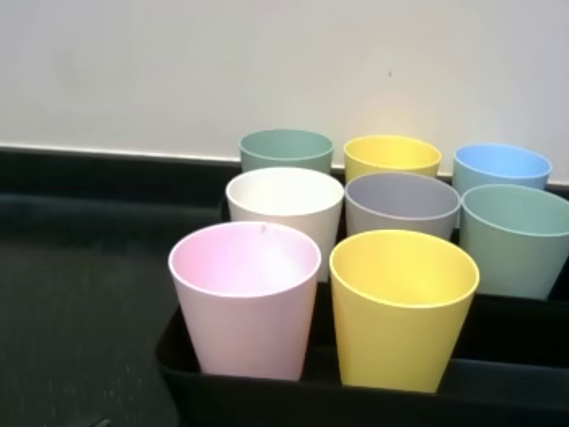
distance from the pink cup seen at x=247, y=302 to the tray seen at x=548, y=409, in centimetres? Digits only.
15.5

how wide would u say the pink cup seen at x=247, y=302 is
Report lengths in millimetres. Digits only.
65

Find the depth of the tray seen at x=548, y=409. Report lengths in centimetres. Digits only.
25.8

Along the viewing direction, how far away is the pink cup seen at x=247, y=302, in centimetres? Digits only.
24.1

